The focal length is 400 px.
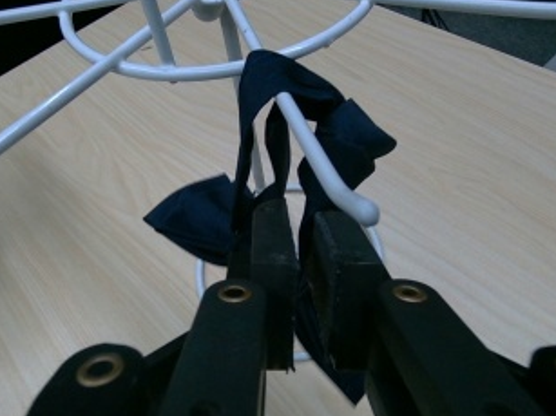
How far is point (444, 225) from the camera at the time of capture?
0.30 metres

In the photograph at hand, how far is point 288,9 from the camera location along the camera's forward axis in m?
0.47

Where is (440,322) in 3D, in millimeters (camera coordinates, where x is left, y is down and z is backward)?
(-25, 18, -62)

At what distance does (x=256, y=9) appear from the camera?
0.47m

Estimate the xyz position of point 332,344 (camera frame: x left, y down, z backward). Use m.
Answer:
(-0.011, 0.027, -0.078)

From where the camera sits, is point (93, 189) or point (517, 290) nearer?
point (517, 290)

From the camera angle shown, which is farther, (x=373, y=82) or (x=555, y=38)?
(x=555, y=38)

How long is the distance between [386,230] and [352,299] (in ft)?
0.76

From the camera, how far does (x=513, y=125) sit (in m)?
0.34

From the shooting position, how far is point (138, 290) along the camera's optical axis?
11.32 inches

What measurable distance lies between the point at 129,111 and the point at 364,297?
1.246ft

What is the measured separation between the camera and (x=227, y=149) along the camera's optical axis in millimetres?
355

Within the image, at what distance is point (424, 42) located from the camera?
1.352ft

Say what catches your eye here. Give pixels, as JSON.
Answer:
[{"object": "dark bow tie", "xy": [279, 185]}, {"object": "wire rack", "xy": [153, 67]}]

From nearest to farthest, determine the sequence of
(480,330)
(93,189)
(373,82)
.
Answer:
(480,330)
(93,189)
(373,82)

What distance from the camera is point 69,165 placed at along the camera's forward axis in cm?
36.3

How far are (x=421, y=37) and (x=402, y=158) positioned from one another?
0.17 meters

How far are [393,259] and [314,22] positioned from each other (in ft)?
0.98
